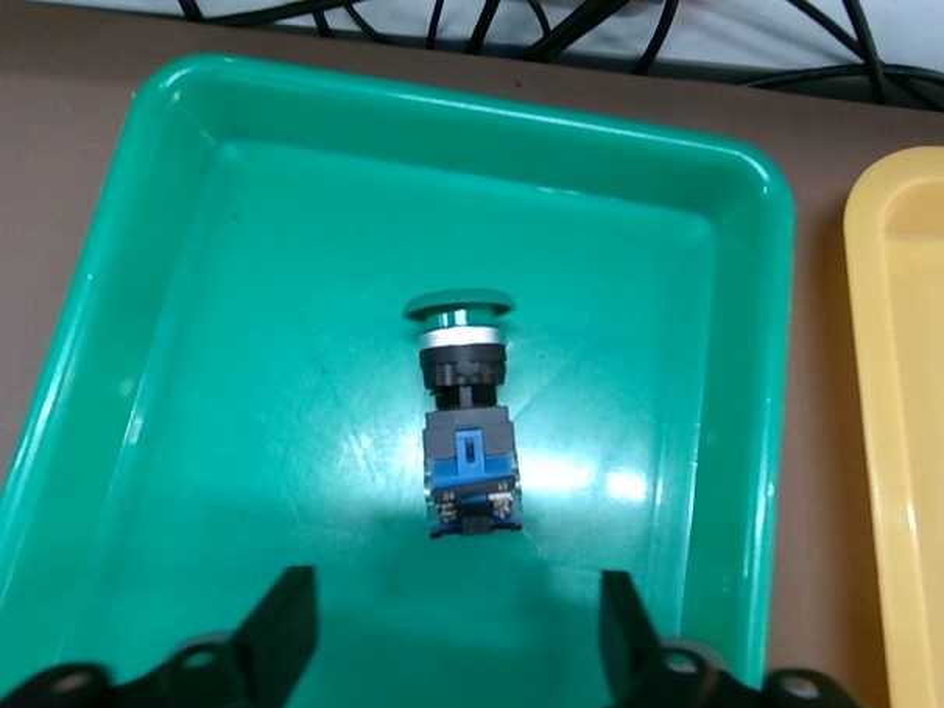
In its own frame, the gripper should go toward the yellow tray at (922, 209) by 18.0 centimeters to the right and 11.7 centimeters up.
The yellow tray at (922, 209) lies ahead of the gripper tips, along the gripper axis, by 8.7 centimeters.
